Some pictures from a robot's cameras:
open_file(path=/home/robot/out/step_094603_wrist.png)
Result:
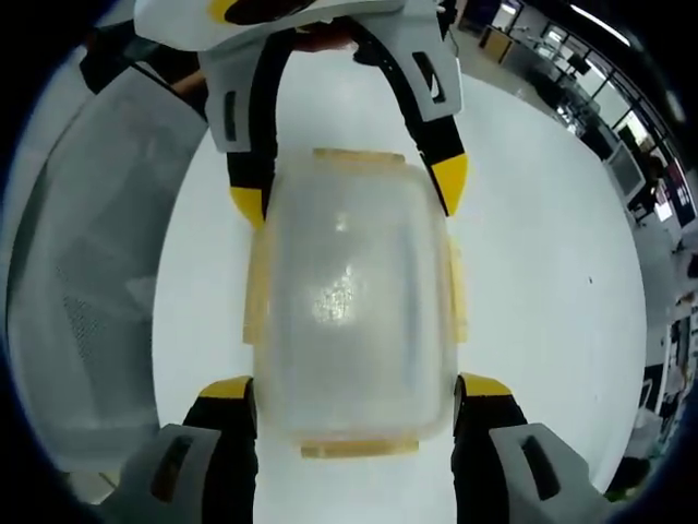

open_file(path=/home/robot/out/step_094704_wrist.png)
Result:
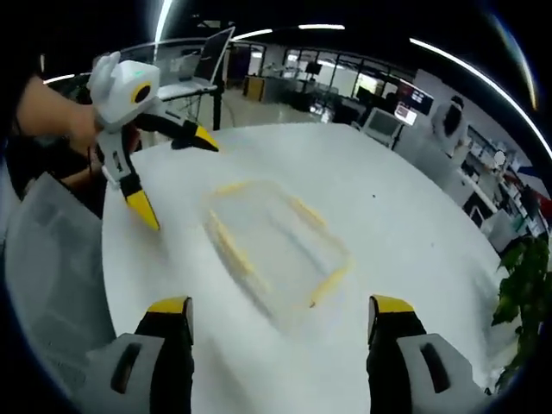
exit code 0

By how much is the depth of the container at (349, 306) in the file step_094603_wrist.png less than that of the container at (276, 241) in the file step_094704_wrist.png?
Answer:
0.138 m
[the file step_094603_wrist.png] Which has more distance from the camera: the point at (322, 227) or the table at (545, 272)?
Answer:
The table at (545, 272)
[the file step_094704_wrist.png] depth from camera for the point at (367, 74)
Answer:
Approximately 3.239 m
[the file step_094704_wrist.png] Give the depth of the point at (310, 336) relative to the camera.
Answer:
Approximately 0.182 m
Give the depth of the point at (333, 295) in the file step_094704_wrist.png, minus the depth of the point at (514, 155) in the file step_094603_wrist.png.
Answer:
-0.043 m
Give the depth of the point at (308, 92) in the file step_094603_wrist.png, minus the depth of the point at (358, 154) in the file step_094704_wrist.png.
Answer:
-0.376 m
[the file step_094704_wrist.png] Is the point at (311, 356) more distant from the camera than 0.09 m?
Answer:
Yep
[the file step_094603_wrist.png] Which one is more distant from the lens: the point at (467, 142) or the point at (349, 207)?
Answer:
The point at (467, 142)
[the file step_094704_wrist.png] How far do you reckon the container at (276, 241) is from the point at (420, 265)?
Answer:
Approximately 0.311 m
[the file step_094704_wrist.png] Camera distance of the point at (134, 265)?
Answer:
Approximately 0.198 m
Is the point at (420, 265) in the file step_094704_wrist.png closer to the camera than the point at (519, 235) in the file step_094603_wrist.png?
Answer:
Nope
